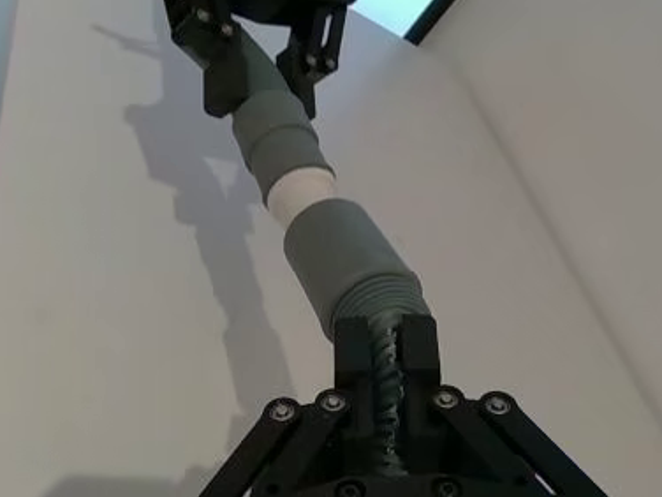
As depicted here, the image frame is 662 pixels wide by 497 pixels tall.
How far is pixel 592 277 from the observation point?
72.8cm

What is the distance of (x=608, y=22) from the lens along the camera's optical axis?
2.587 ft

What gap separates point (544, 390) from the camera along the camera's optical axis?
523 mm

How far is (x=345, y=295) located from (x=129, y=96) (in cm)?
33.0

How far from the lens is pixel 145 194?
0.40 m

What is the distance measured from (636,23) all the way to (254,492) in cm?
77.5

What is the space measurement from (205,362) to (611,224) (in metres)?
0.53

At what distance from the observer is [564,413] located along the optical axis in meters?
0.52

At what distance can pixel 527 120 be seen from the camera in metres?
0.86

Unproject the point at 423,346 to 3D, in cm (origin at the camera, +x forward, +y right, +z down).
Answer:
(15.8, 2.1, 2.2)

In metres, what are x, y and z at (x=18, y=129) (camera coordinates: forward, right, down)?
(0.376, -0.168, -0.064)

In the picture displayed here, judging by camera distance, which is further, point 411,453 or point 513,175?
point 513,175

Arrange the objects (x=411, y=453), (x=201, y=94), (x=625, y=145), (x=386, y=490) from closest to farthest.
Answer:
(x=386, y=490), (x=411, y=453), (x=201, y=94), (x=625, y=145)

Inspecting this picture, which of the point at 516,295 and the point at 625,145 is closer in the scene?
the point at 516,295

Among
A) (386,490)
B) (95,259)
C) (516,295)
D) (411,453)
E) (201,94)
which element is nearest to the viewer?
(386,490)

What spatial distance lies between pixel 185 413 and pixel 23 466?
0.08m

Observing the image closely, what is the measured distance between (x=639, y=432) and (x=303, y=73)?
0.44 m

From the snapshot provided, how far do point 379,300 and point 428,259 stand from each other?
1.306 feet

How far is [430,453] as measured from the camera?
147 mm

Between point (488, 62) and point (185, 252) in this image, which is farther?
point (488, 62)

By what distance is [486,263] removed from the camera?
61.3 cm

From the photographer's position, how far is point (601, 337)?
2.091ft

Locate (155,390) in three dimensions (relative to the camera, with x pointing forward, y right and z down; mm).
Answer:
(312, -78, 63)
